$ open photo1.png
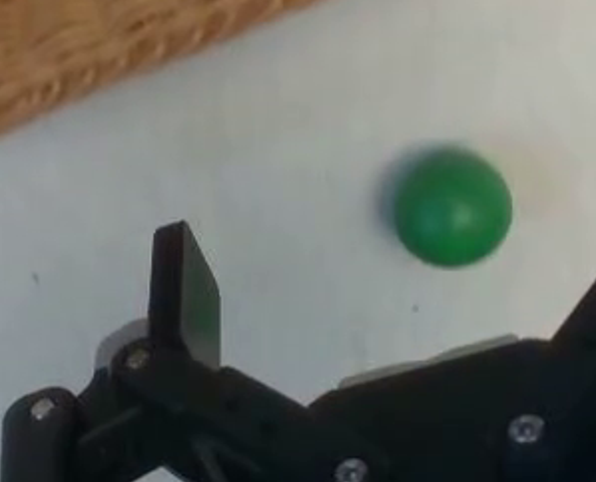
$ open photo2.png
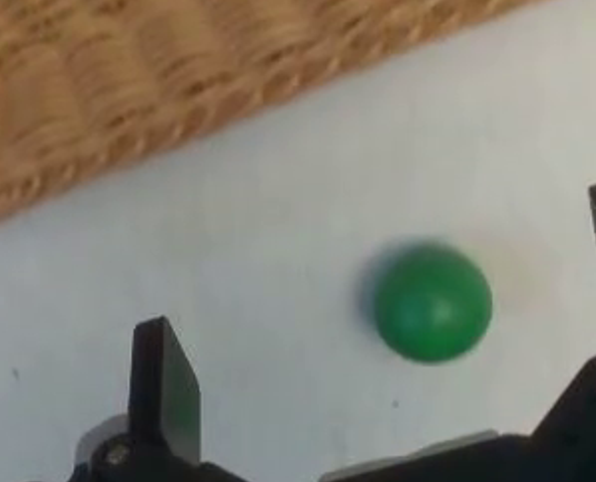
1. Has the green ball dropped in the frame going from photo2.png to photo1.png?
no
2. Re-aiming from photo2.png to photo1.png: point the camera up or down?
down
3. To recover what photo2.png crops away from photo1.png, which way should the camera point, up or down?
down
